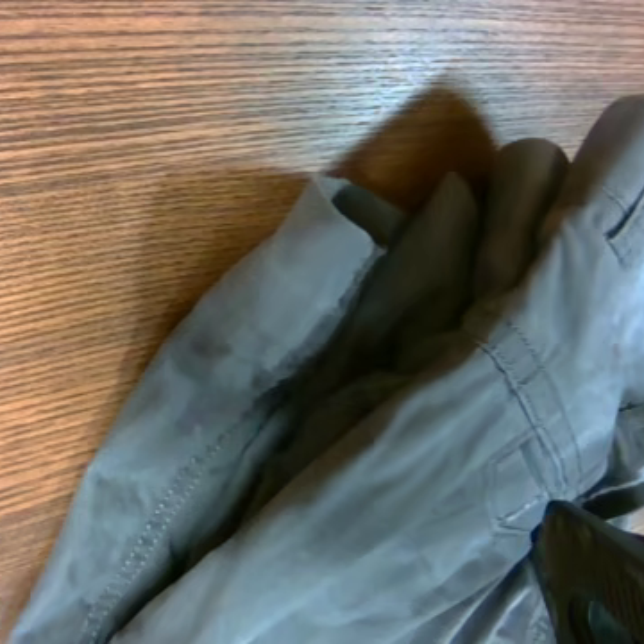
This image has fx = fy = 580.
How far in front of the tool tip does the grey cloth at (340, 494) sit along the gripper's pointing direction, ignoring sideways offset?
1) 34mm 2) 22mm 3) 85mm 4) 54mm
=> 4)
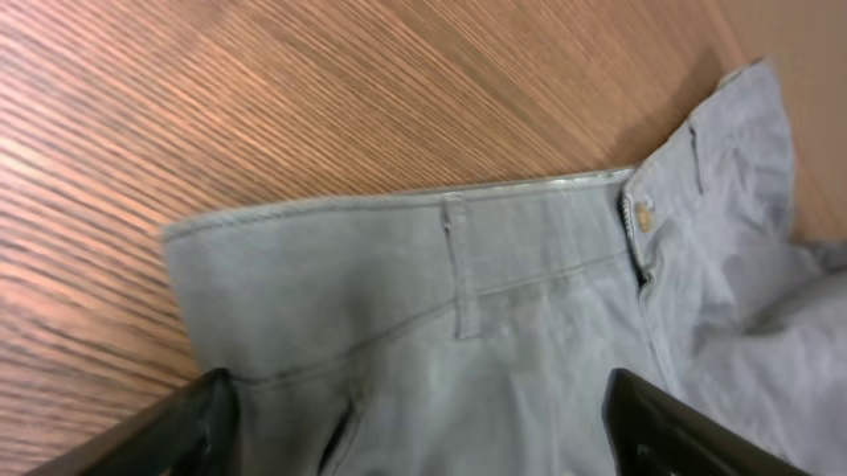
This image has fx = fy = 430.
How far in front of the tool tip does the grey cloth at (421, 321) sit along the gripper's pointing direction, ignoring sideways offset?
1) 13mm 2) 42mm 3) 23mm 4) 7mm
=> 2)
